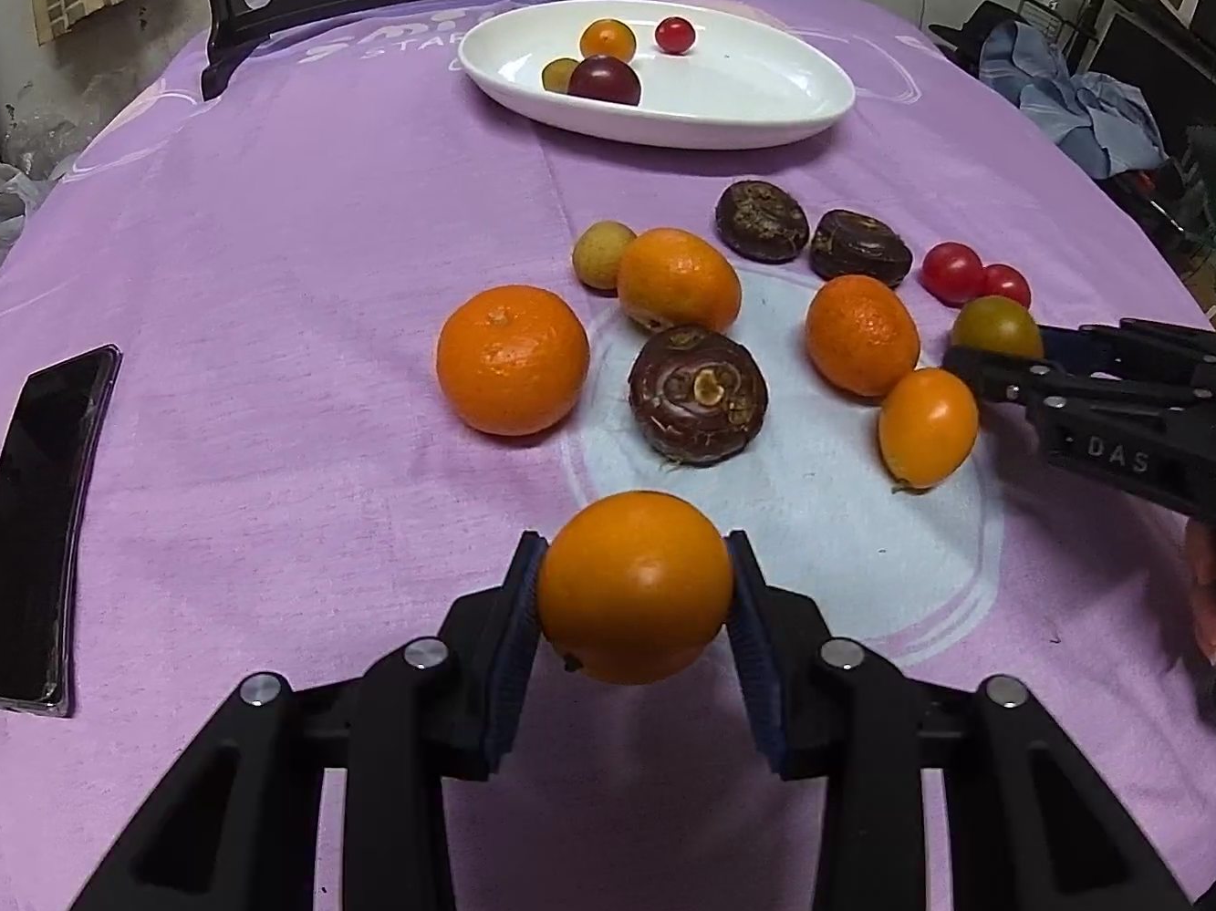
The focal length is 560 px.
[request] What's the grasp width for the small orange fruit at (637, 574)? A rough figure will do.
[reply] 34 mm
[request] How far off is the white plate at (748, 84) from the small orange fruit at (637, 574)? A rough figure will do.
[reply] 372 mm
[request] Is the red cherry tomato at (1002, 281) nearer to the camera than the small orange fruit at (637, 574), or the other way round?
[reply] the small orange fruit
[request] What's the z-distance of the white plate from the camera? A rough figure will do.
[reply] 346 mm
